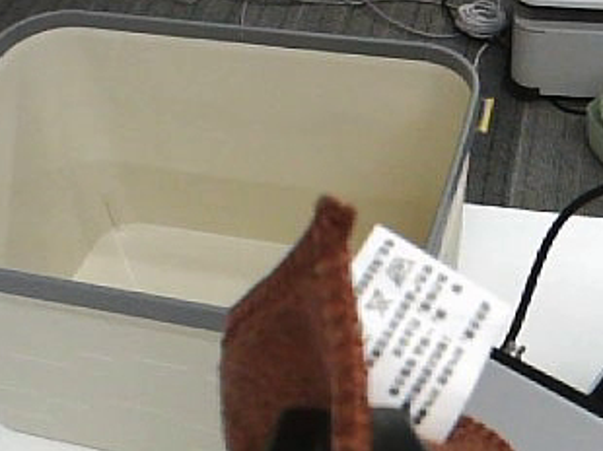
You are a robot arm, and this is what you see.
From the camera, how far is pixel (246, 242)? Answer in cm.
81.9
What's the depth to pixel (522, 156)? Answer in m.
1.834
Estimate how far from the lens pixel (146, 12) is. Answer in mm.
2304
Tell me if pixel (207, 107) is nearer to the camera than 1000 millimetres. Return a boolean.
true
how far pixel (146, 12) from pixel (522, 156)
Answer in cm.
99.4
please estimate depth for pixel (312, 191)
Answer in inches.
30.0
